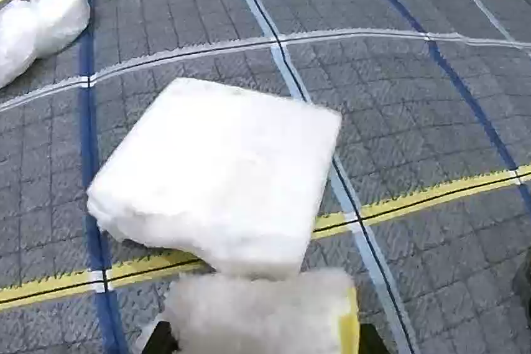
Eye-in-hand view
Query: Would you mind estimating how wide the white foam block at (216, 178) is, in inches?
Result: 2.9 inches.
